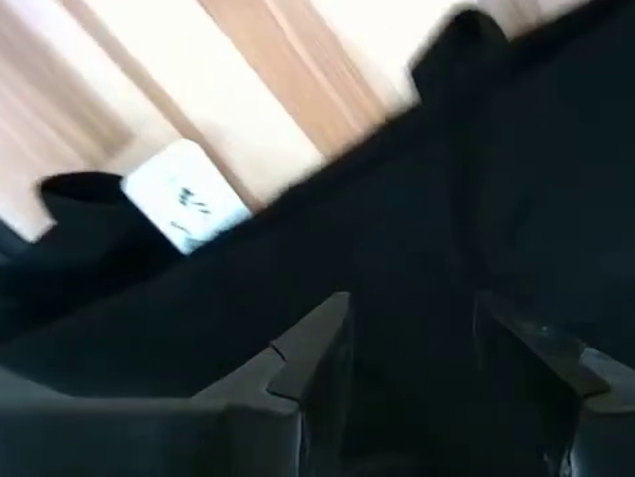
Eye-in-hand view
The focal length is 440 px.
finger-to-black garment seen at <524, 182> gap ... 11 cm
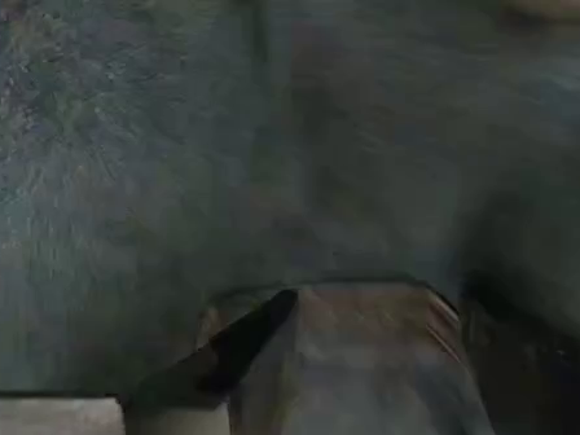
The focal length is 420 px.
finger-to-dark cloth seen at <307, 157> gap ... 5 cm
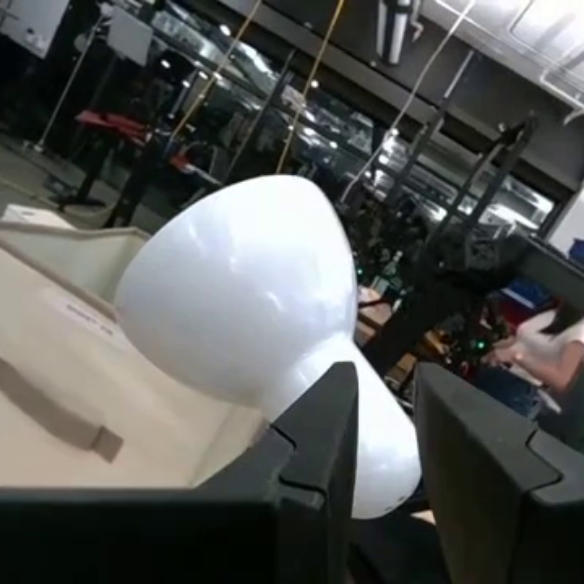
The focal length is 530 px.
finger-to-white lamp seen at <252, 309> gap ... 13 cm
